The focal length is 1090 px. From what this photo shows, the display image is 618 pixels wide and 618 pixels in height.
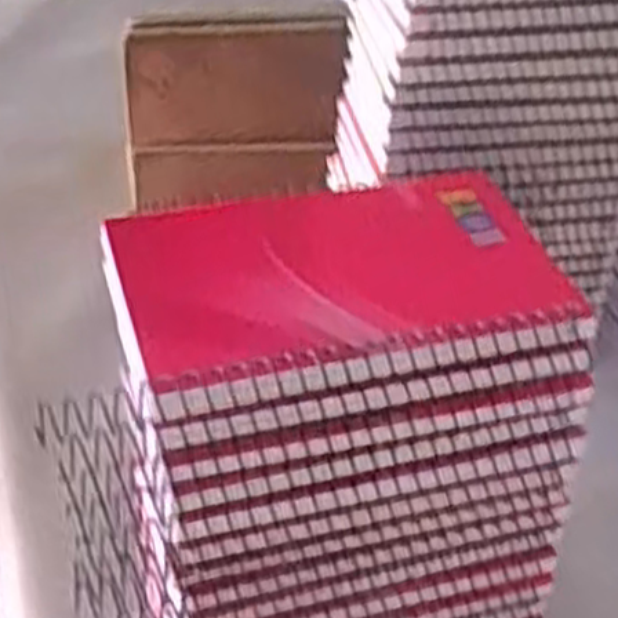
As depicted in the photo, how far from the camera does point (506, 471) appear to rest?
1.108ft

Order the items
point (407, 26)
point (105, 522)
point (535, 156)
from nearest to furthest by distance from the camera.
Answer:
point (105, 522)
point (407, 26)
point (535, 156)

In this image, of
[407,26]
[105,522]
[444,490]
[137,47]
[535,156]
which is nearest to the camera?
[105,522]

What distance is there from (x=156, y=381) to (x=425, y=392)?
0.251 feet

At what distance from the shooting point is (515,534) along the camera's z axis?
1.191ft

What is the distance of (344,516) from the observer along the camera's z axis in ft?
1.078

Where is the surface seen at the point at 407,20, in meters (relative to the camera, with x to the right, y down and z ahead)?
(0.039, -0.115, 0.432)

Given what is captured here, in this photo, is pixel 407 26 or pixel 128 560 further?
pixel 407 26

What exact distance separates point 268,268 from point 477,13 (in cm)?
17.5

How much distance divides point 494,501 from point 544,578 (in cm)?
5.2

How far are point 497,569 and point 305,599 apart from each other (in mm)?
68

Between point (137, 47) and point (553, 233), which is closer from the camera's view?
point (553, 233)

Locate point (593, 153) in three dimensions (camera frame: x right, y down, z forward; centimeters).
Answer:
(12.7, -6.9, 48.3)

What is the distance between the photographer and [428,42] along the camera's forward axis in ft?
1.422

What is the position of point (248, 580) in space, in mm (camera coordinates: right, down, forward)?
(-18, 82, 334)

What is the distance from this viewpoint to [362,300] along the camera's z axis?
0.316m

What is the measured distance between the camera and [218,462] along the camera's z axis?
0.986ft

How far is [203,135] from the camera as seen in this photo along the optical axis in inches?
24.55

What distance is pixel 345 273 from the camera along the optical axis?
31.9cm

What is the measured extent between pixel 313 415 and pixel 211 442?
29 millimetres

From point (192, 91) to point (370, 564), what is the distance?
13.21 inches

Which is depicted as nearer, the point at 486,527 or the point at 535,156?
the point at 486,527

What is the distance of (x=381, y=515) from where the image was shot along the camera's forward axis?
0.333 m
